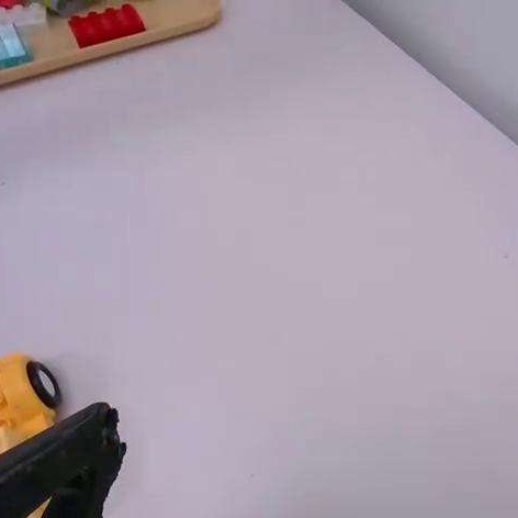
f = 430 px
The fingertips would draw level with the black wheel at (44, 385) after a forward move of 0.109 metres.
Relative to the gripper, the black wheel at (44, 385) is on the left.
